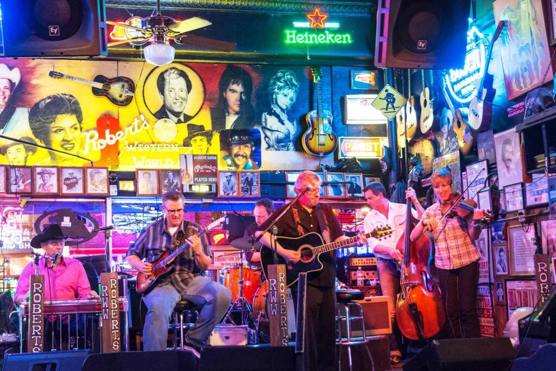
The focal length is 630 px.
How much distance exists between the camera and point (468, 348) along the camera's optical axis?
144 inches

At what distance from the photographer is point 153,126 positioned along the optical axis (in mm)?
10172

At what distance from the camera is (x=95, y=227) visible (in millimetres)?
8375

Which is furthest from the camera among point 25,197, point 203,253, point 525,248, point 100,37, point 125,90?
point 125,90

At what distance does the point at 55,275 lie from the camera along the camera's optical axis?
6.48m

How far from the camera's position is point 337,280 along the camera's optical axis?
7988 mm

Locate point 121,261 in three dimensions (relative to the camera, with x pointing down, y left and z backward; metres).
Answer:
(1.20, 2.46, -9.87)

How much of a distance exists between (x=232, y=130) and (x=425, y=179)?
3.22 meters

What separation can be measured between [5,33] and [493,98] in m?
5.46

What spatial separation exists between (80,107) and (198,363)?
7173 mm

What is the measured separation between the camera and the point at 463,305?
611 cm

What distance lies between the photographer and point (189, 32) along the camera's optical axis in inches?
394

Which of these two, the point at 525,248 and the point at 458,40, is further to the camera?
the point at 525,248

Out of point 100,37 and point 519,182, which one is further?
point 519,182

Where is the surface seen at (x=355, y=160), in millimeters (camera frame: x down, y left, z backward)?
(-408, -1263, -10219)

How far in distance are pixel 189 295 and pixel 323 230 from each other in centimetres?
138

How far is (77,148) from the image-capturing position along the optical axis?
389 inches

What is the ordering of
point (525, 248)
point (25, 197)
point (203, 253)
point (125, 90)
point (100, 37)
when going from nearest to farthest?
point (100, 37), point (203, 253), point (525, 248), point (25, 197), point (125, 90)

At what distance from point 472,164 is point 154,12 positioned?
214 inches

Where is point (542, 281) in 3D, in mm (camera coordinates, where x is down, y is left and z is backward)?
(825, -2268, -5375)

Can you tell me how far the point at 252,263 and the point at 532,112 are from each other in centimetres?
357

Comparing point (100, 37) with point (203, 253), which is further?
point (203, 253)

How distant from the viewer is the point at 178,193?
19.9ft
